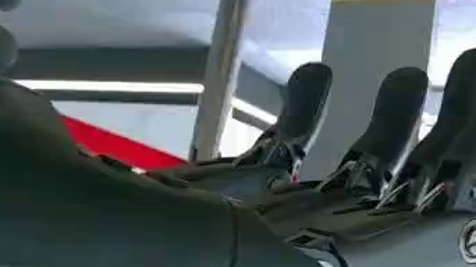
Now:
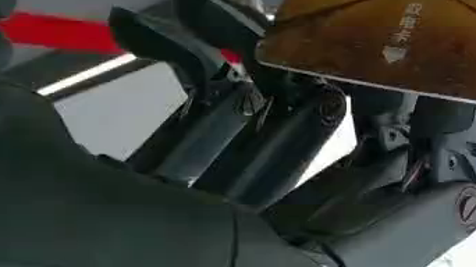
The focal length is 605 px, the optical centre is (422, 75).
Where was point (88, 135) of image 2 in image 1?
hidden
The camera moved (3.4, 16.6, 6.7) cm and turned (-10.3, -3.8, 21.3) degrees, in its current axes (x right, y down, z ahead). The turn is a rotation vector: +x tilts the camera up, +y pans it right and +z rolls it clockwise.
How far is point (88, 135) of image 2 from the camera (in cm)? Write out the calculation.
In image 1: hidden, so can't triangulate
Depth: about 293.7 cm
